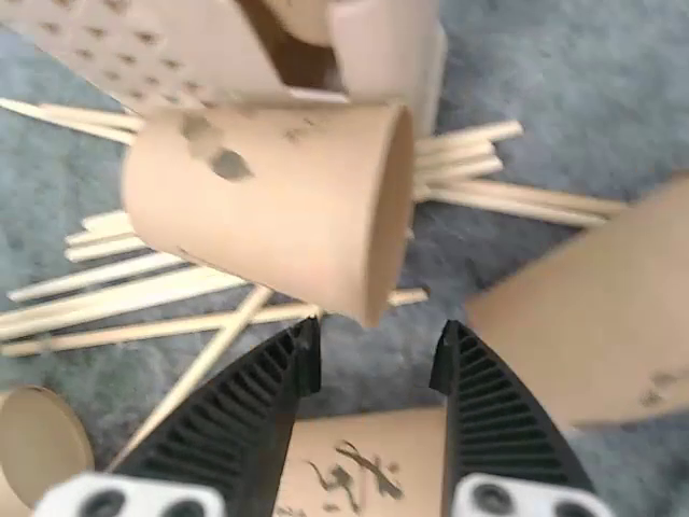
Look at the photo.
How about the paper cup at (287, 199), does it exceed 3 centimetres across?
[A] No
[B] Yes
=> [B]
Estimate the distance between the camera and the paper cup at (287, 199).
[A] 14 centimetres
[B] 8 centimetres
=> [A]
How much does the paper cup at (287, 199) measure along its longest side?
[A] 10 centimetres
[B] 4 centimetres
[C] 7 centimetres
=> [A]
